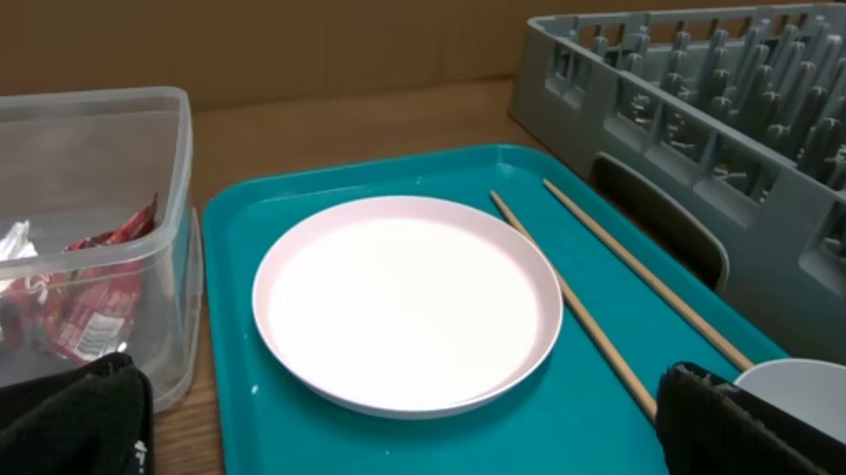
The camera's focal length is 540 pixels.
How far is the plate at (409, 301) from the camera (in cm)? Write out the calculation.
True span ~ 18.4 cm
Opposite edges: (253, 307), (562, 307)
Span in pixels = 562 - 253 = 309 px
Distance from the camera = focal length * true span / span in pixels = 540 * 18.4 / 309 = 32.2 cm
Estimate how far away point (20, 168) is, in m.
0.359
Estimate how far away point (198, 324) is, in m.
0.324
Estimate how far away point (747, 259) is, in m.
0.347
